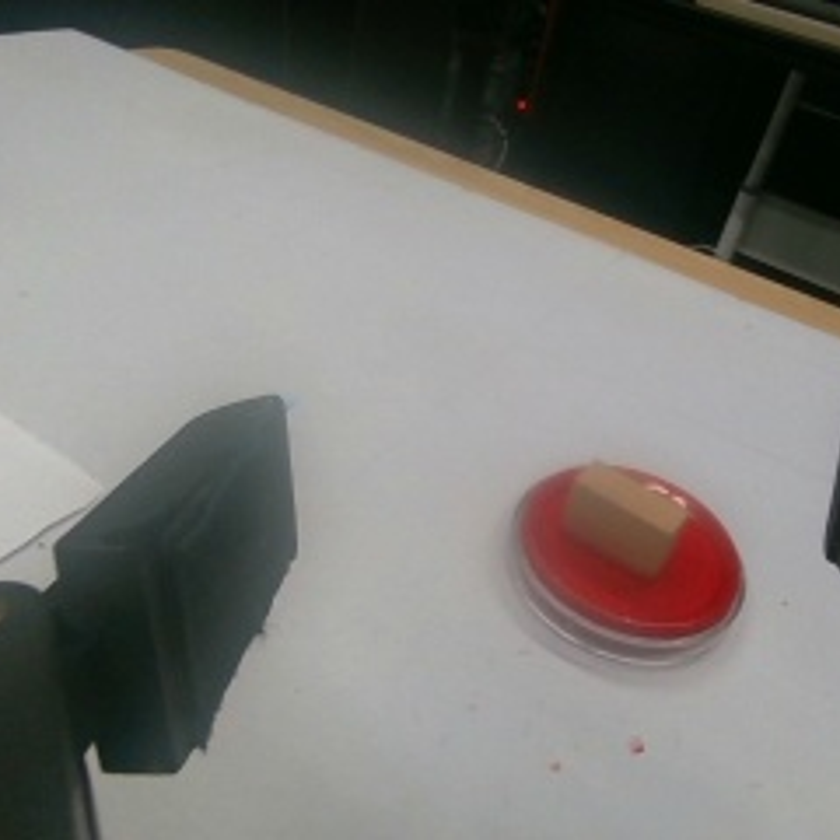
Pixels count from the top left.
the small tan block width (real) (millimeters) = 35
Euclidean distance the round red dish at (635, 617) to the small tan block at (624, 516) (millimeters) = 31
the round red dish depth from viewpoint (millimeters) = 230
the small tan block depth (from camera) (millimeters) = 237
